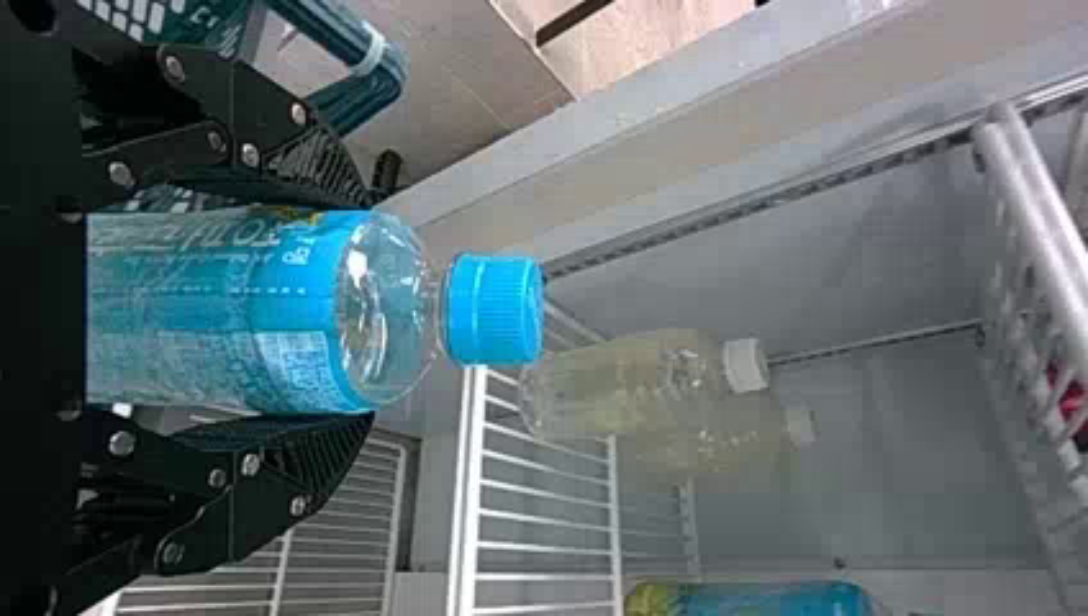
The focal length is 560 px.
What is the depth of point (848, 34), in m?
0.226
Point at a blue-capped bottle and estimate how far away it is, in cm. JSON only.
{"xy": [270, 309], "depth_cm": 14.0}
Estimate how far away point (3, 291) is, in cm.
7.7
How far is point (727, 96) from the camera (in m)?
0.255
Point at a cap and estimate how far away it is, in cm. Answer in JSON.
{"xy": [496, 283], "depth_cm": 16.2}
